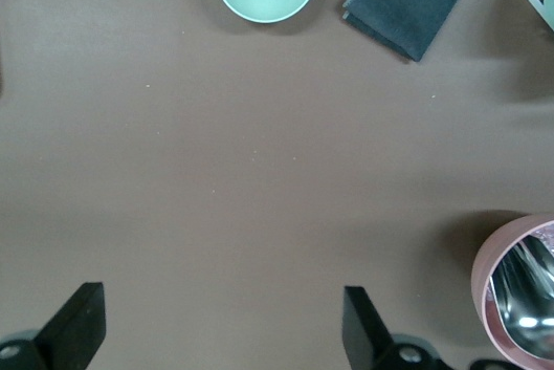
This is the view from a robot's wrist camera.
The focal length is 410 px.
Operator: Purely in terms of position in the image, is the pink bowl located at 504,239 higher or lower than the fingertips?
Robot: In the image, the pink bowl located at 504,239 appears higher than the fingertips.
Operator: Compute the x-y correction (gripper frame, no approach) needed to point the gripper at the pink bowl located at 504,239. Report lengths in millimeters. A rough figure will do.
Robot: It's 307 mm right and 84 mm down.
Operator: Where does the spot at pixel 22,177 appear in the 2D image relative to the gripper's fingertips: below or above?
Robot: In the 2D image, the spot at pixel 22,177 is above the gripper's fingertips.
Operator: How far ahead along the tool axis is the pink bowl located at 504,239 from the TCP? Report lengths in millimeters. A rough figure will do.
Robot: Roughly 297 mm.
